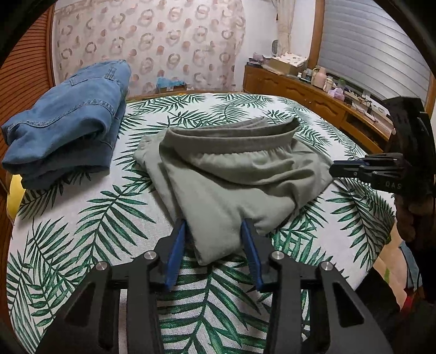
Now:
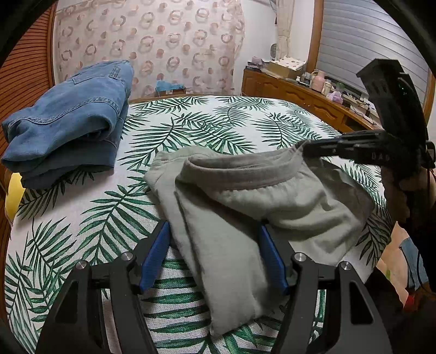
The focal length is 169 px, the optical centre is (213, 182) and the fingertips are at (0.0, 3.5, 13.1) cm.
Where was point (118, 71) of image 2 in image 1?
[114, 72]
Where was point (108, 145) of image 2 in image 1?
[104, 146]
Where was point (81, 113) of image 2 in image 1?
[77, 116]
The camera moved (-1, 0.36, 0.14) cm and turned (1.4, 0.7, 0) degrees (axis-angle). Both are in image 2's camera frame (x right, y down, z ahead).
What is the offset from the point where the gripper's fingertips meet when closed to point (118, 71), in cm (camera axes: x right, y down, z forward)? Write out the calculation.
Match in image 1: (114, 72)
Lens distortion: too large to triangulate
Depth ≈ 19.3 cm
Right of the camera ≈ -15.1 cm
Down from the camera ≈ -17.8 cm
Offset = (right, down, depth) - fingertips = (-15.1, -17.8, 19.3) - (0.0, 3.5, 13.1) = (-15.1, -21.3, 6.2) cm
Is that point where the fingertips would close? no
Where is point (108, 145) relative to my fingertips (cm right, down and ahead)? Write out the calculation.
Match in image 1: (104, 146)
Lens distortion: too large to triangulate
Depth ≈ 15.4 cm
Right of the camera ≈ -11.4 cm
Down from the camera ≈ -4.1 cm
Offset = (right, down, depth) - fingertips = (-11.4, -4.1, 15.4) - (0.0, 3.5, 13.1) = (-11.4, -7.6, 2.3) cm
Is that point where the fingertips would close? no
